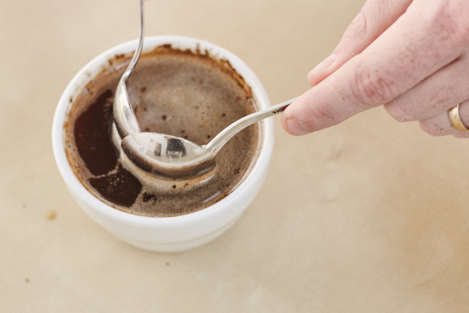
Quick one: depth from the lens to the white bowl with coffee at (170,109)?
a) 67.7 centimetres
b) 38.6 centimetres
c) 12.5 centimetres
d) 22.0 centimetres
b)
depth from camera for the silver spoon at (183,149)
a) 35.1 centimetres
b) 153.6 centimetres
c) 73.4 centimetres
a)
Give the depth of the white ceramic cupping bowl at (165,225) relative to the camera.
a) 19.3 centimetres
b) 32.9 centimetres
b)
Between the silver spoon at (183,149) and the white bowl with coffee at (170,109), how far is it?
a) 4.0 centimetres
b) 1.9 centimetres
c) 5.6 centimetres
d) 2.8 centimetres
a)
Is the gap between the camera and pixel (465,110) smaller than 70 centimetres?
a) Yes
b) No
a)
